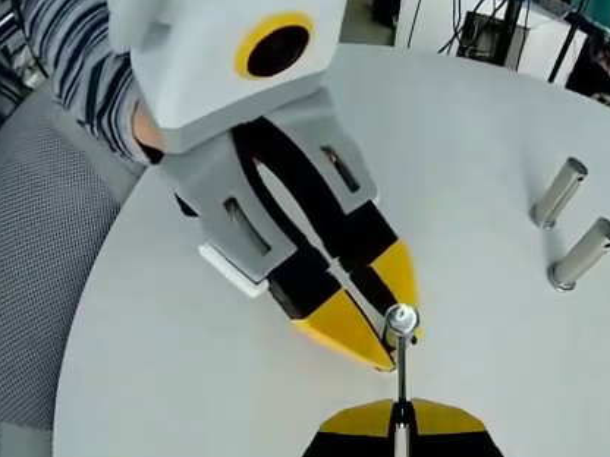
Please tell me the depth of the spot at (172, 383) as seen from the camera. approx. 0.162 m
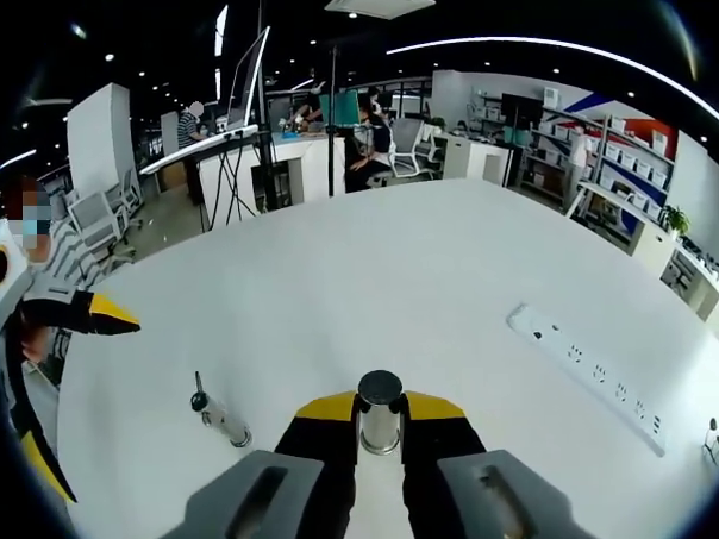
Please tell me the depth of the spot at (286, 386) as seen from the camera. approx. 0.178 m
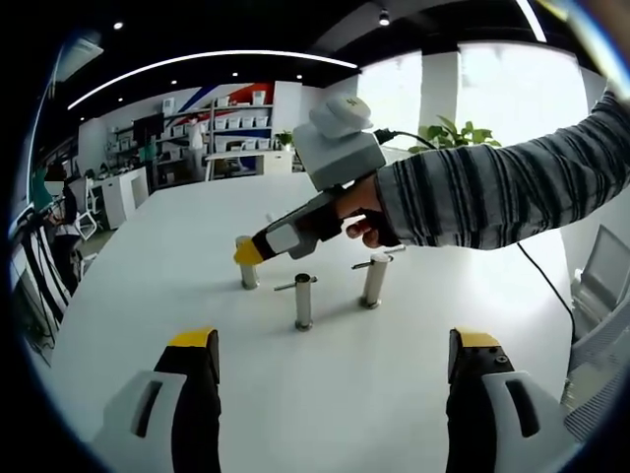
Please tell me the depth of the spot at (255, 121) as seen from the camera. approx. 4.299 m
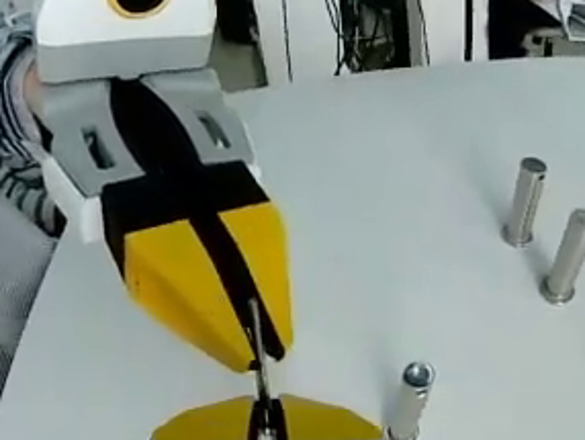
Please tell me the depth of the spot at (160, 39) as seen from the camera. approx. 0.157 m
